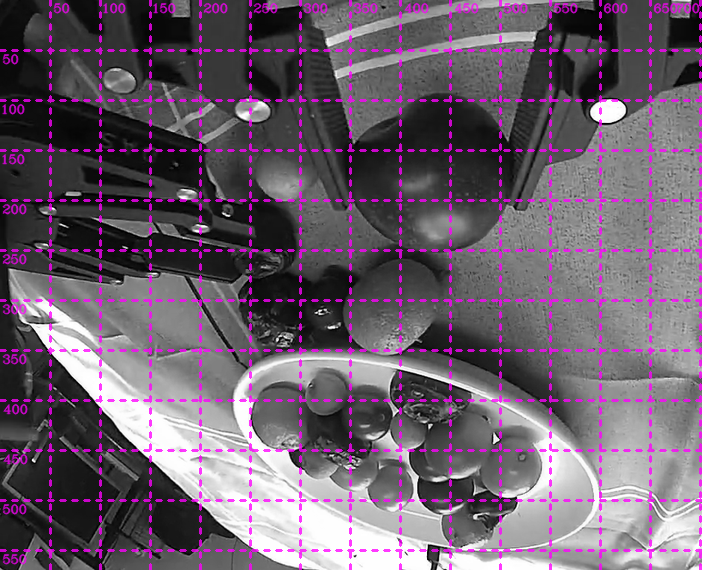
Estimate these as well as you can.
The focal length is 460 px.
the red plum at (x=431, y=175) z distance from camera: 0.100 m
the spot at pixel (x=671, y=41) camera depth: 0.055 m
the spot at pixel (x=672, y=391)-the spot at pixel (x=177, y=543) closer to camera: the spot at pixel (x=672, y=391)
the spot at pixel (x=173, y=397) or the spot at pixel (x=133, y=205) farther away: the spot at pixel (x=173, y=397)
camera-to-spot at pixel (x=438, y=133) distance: 0.099 m
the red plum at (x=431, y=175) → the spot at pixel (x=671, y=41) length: 0.059 m
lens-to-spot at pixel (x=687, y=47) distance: 0.055 m
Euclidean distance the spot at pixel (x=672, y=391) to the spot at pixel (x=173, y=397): 0.436 m
